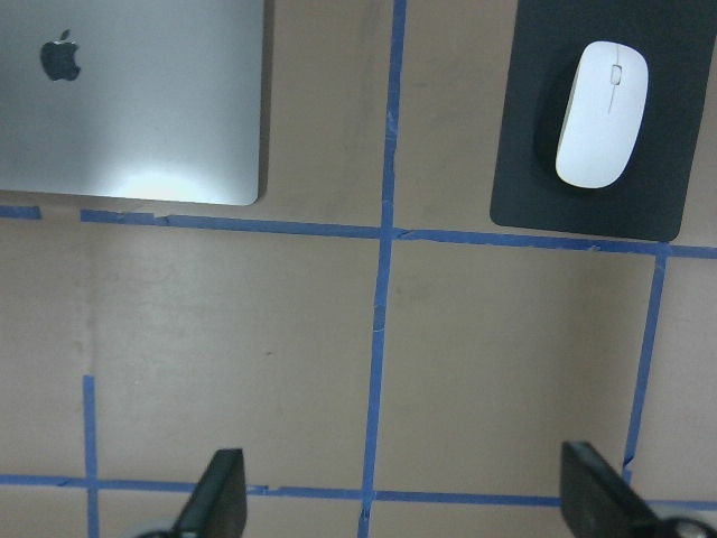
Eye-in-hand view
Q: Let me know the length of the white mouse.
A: 11.1 centimetres
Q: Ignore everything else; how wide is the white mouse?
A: 6.0 centimetres
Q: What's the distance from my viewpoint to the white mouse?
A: 39.9 centimetres
